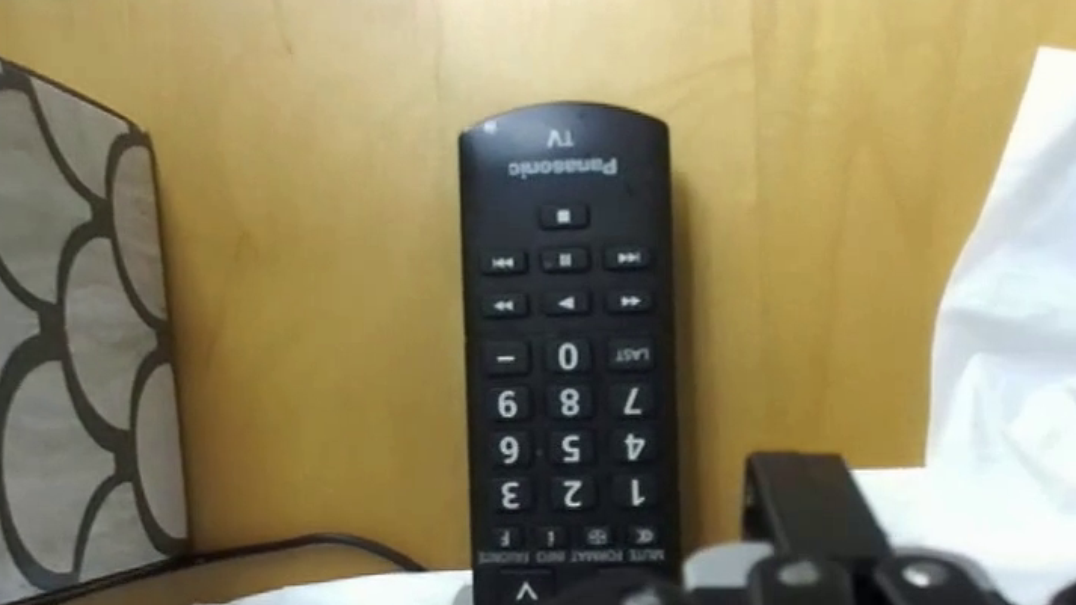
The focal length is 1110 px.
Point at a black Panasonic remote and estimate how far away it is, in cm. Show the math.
Location: (563, 160)
Endpoints: (466, 371), (673, 364)
Size in the image = sqrt((673 - 466)^2 + (371 - 364)^2) = 207 px
Actual size ≈ 4.9 cm
Distance = focal length * actual size / size in the image = 1110 * 4.9 / 207 = 26.3 cm
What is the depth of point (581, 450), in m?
0.257
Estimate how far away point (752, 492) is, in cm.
15.7
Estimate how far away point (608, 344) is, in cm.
25.6
